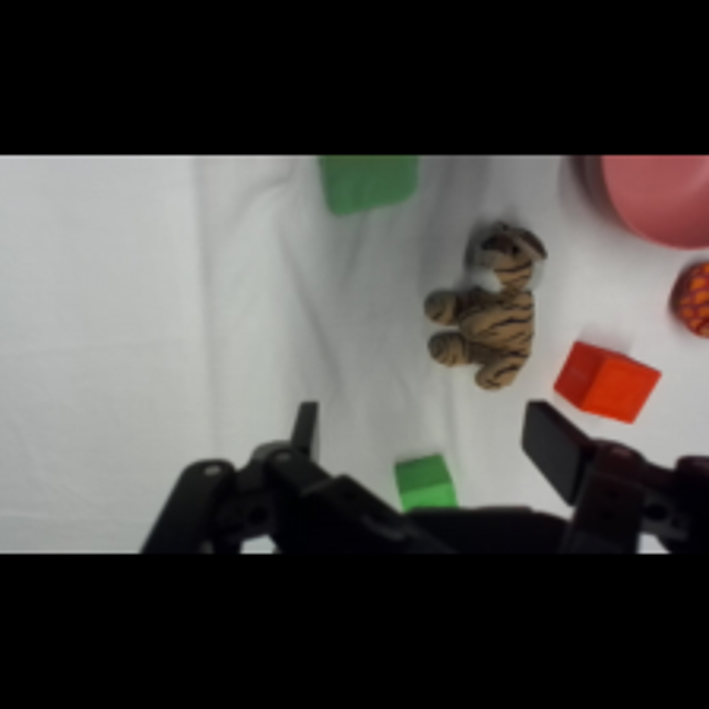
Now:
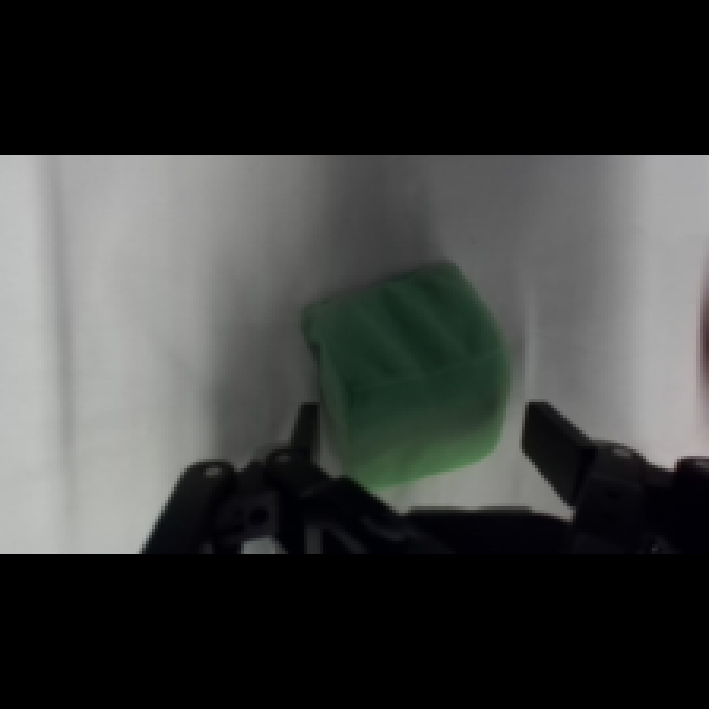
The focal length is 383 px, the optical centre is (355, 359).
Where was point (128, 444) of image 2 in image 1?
[218, 175]
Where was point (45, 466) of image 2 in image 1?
[179, 183]
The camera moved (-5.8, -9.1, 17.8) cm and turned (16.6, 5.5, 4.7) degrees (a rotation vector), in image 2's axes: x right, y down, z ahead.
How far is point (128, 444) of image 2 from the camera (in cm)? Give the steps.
In image 1: (218, 175)
Lens distortion: small
With the camera's turn undone = (218, 175) rotated by (-16.6, -5.5, -4.7) degrees = (179, 306)
Disparity in y = 306 − 444 = -138 px
Pixels from centre = 306 − 359 = -53 px
Depth = (focal length × move down − pixels from centre × move ahead) ÷ disparity = (383 × (-9.1) − (-53) × 17.8) ÷ (-138) = (-3485.3 − (-943.4)) ÷ (-138) = -2541.9 ÷ (-138) = 18.4 cm
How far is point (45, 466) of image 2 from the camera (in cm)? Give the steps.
In image 1: (179, 183)
Lens distortion: small
With the camera's turn undone = (179, 183) rotated by (-16.6, -5.5, -4.7) degrees = (139, 315)
Disparity in y = 315 − 466 = -151 px
Pixels from centre = 315 − 359 = -44 px
Depth = (focal length × move down − pixels from centre × move ahead) ÷ disparity = (383 × (-9.1) − (-44) × 17.8) ÷ (-151) = (-3485.3 − (-783.2)) ÷ (-151) = -2702.1 ÷ (-151) = 17.9 cm
